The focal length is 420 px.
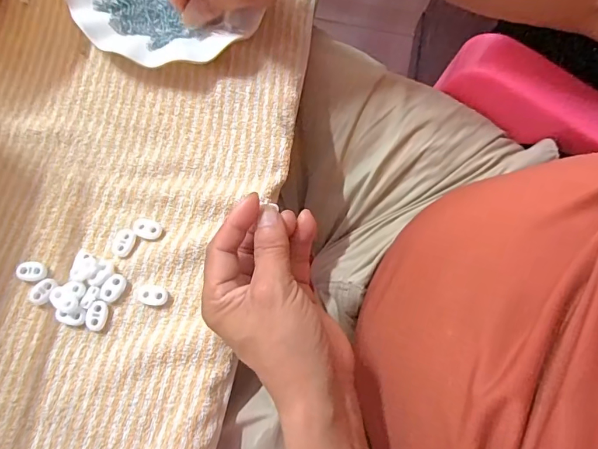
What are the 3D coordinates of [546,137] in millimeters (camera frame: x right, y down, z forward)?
(235, -82, 433)

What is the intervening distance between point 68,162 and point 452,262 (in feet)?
1.03

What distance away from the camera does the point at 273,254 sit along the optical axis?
259 mm

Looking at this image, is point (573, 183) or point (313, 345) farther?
point (573, 183)

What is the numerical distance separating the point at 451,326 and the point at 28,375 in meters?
0.30

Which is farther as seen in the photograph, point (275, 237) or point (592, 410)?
point (275, 237)

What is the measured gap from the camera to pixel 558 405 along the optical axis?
0.720 ft

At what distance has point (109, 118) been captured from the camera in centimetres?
36.2

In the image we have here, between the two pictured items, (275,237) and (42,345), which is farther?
(42,345)

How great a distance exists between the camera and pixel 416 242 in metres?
0.34

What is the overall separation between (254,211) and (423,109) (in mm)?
238

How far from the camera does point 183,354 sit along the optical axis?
0.31m

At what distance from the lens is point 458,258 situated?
0.30m

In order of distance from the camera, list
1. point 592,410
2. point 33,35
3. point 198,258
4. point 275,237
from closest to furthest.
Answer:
point 592,410 < point 275,237 < point 198,258 < point 33,35

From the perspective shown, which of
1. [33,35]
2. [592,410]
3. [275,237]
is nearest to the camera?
[592,410]

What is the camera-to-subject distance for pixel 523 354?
0.786 ft

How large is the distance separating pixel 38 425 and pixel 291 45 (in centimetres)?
37.3

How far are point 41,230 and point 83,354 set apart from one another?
0.352 ft

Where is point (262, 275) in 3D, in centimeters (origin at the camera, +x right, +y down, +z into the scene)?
(-2.2, 3.0, 24.9)

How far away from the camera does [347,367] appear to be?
265 mm

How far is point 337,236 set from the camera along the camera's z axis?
1.516ft

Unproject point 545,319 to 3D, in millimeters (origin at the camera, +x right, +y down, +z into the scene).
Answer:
(134, 52, 244)

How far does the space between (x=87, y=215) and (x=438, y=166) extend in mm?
322
